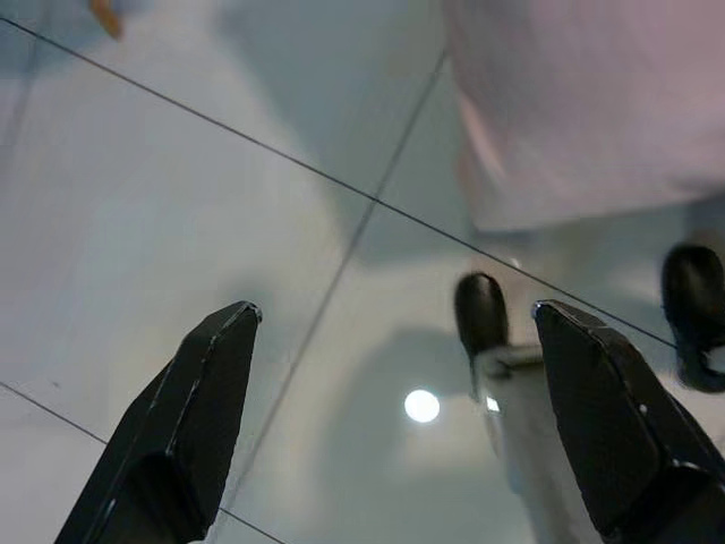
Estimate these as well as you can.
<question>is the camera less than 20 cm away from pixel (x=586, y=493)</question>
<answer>yes</answer>
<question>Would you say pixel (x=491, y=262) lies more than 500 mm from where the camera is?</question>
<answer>yes</answer>
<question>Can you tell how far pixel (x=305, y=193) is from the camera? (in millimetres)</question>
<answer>Somewhere near 666 mm.</answer>
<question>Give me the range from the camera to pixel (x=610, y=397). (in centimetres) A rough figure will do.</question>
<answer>The depth is 8 cm.</answer>
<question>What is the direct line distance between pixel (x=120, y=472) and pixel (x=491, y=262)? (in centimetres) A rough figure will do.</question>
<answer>Looks like 60 cm.</answer>
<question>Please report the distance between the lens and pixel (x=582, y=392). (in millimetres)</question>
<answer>The camera is 90 mm from pixel (x=582, y=392).</answer>
